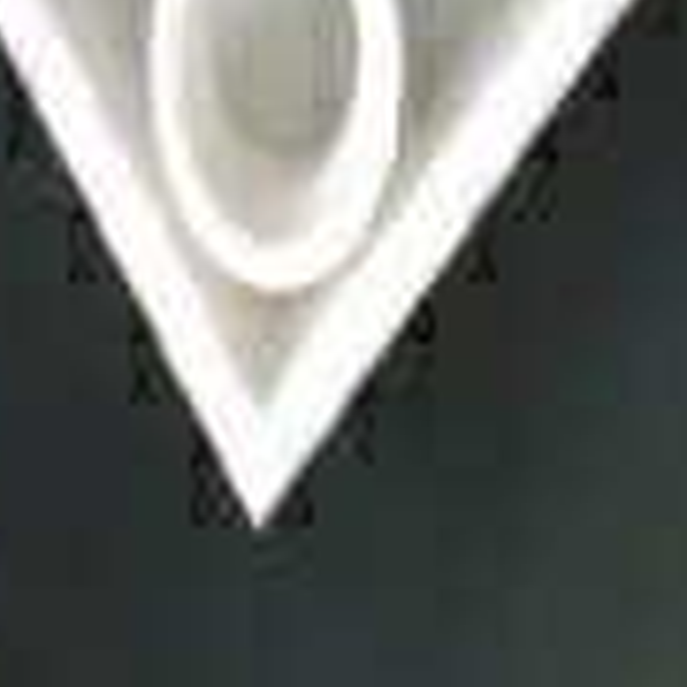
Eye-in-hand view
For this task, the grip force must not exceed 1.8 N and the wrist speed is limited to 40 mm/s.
Could you estimate how far the surface at 431,49 is from the camera? Tell me briefly.
About 18.4 centimetres.

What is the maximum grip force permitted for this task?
1.8 N

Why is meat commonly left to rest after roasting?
Resting helps the meat retain its juices when it is carved.

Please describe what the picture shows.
The picture is a blurry close-up of a white V-shaped frame, pointing downward and holding a white rounded ring, against a dark background.

At what distance from the camera does the surface at 179,515 appear? Tell me briefly.
The surface at 179,515 sits about 19.7 centimetres away.

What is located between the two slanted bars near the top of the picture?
A white rounded ring, partly cut off.

Find the depth of the point at 270,49. Tell me briefly.
About 18.4 centimetres from the camera.

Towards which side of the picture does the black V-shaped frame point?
Downward; the frame is white, not black.

